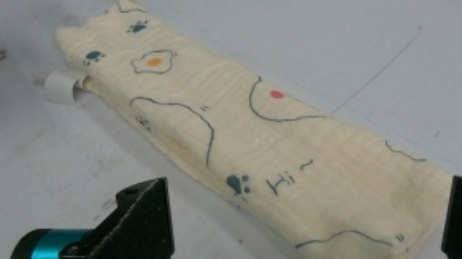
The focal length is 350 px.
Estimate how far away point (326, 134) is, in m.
0.168
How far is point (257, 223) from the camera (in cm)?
17.1
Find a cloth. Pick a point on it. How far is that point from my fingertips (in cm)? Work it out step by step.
Where the fingertips would meet: pixel (298, 202), depth ≈ 11.2 cm
Cloth: pixel (351, 197), depth ≈ 14.8 cm
Ahead = object depth − fingertip depth = 14.8 − 11.2 = 3.6 cm
Right of the fingertips ≈ 2.6 cm
Down from the fingertips ≈ 0.0 cm
Straight-line distance = √(ahead² + right² + down²) = √(3.6² + 2.6² + 0.0²) = 4.4 cm
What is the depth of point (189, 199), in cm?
18.7
